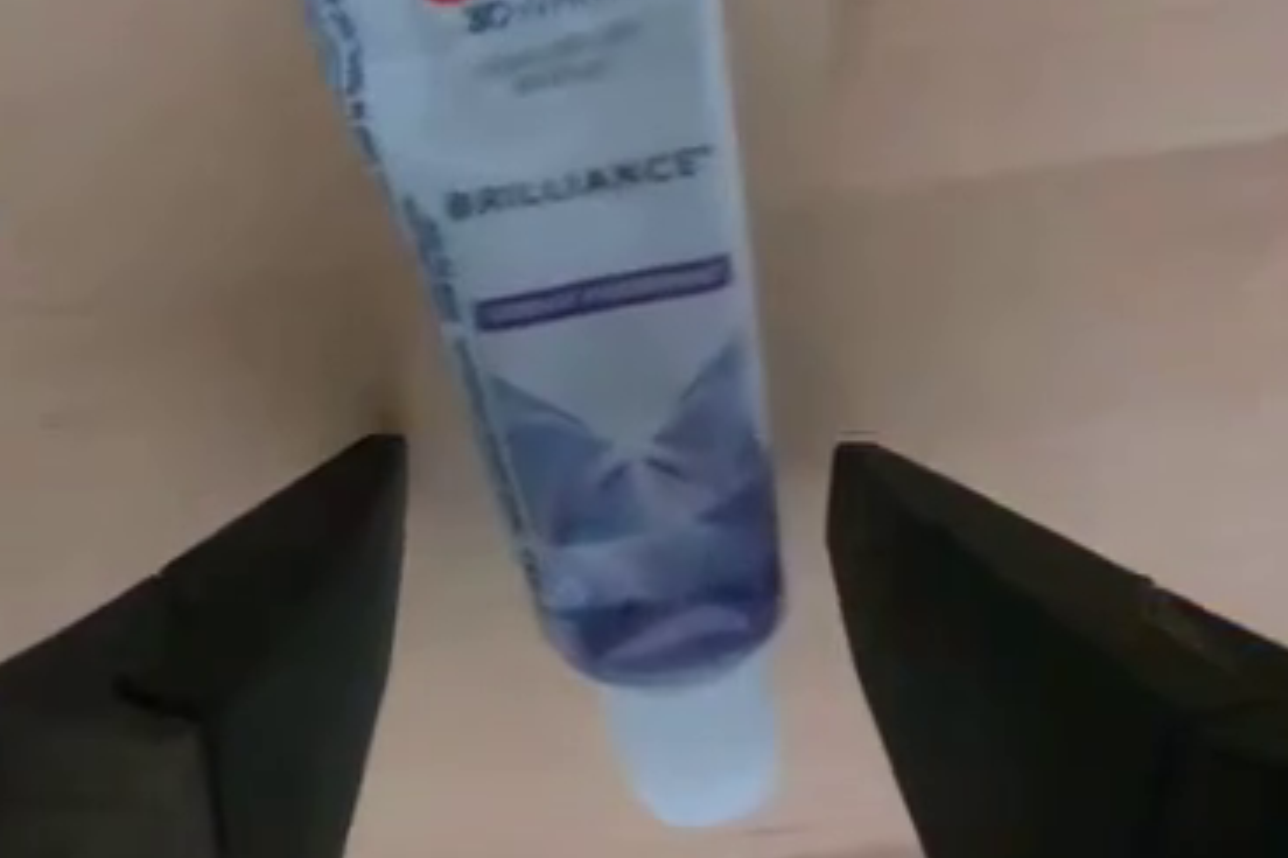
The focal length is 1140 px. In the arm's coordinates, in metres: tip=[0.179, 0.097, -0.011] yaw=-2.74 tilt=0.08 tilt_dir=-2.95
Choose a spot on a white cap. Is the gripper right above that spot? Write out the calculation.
White cap: pixel (694, 733)
Spot straight below the gripper: (641, 484)
Offset right in the picture ≈ 0.006 m
Offset up in the picture ≈ -0.027 m
Picture right, in the arm's axes = (cos(yaw), sin(yaw)) = (cos(-2.74), sin(-2.74)) = (-0.920, -0.391)
Picture up, in the arm's axes = (-sin(yaw), cos(yaw)) = (0.391, -0.920)
Move = offset right · picture right + offset up · picture up = 0.006 · (-0.920, -0.391) + (-0.027) · (0.391, -0.920) = (-0.016, 0.022) m
New position = tip + move = (0.179, 0.097) + (-0.016, 0.022) = (0.163, 0.119) m
Length of the move = √((-0.016)² + 0.022²) = 0.027 m
Lined up (within 0.02 m)? 0.027 ≥ 0.02, so no
